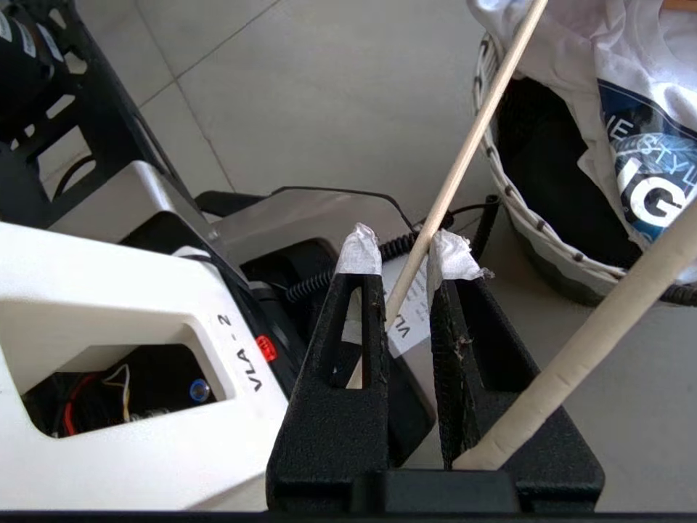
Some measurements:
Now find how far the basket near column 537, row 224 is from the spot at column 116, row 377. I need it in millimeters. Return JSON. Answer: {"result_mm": 381}
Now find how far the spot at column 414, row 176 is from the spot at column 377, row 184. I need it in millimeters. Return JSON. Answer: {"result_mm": 70}
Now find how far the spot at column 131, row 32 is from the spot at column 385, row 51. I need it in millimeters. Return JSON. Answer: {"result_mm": 620}
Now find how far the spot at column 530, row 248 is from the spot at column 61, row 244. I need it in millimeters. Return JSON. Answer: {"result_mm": 581}
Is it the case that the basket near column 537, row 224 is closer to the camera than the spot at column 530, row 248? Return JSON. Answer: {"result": true}
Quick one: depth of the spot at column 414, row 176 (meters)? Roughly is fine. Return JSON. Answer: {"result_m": 0.83}
